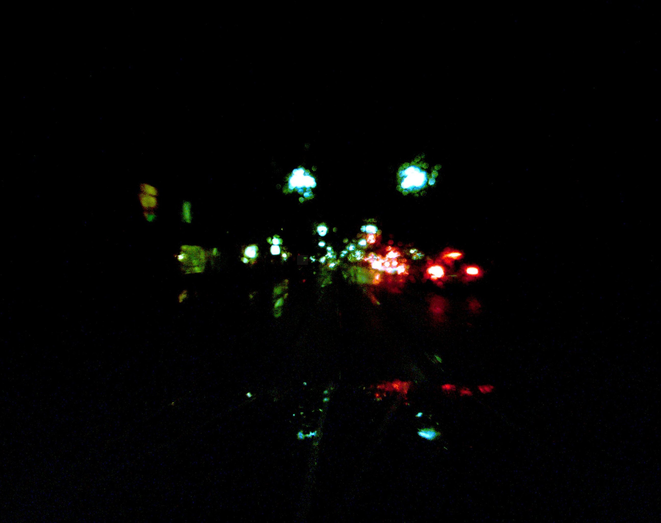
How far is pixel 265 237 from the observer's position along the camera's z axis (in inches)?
1642

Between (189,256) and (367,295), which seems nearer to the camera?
(367,295)

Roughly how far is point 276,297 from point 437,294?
7.85 m

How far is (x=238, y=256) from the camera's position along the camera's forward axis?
29.7 metres

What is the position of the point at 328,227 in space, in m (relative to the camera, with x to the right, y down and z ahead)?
(-0.80, -7.66, 49.35)

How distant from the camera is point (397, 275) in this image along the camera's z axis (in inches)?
992

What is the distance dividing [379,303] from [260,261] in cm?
3290

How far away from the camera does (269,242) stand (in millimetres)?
43789

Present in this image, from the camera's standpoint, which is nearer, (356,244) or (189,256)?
(189,256)

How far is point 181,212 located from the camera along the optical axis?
18.9m

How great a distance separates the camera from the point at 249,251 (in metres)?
33.3

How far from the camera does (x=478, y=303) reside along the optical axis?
1026cm

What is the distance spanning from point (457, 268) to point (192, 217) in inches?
827

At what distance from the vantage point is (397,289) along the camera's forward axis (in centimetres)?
1295

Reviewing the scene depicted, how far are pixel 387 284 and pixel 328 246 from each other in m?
43.8

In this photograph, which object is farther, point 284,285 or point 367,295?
point 284,285

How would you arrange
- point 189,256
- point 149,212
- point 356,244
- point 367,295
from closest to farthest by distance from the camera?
point 367,295
point 149,212
point 189,256
point 356,244

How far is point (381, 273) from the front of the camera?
3003 cm

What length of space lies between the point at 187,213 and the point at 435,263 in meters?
22.2

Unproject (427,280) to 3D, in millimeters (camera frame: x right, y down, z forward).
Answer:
(4931, 817, 11915)

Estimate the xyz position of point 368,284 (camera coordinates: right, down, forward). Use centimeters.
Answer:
(260, 141, 1639)

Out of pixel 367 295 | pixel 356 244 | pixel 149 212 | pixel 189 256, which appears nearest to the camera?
pixel 367 295

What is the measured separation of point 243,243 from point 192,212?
871cm
